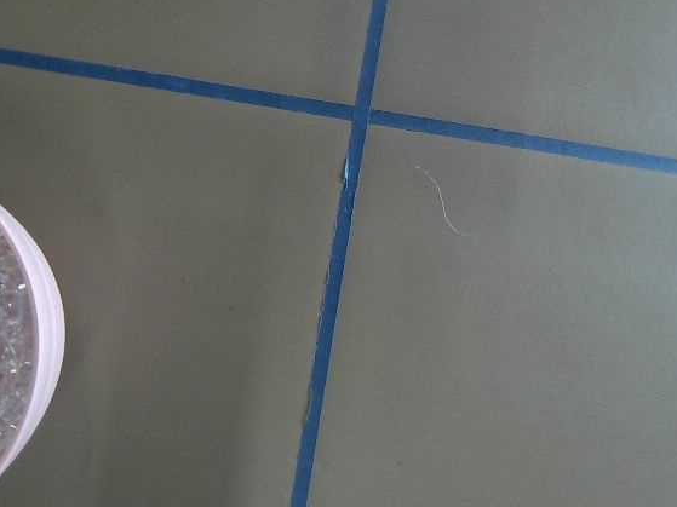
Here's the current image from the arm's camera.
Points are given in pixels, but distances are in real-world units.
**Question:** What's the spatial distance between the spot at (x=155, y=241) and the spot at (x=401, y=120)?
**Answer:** Measured point to point, the spot at (x=155, y=241) and the spot at (x=401, y=120) are 17.8 cm apart.

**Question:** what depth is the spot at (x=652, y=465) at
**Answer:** The distance from the camera to the spot at (x=652, y=465) is 36.4 cm.

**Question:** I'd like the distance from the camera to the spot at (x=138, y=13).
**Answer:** Looking through the camera, the spot at (x=138, y=13) is about 36.6 cm away.

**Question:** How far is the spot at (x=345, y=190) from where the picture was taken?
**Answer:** From the lens, the spot at (x=345, y=190) is about 36.6 cm away.

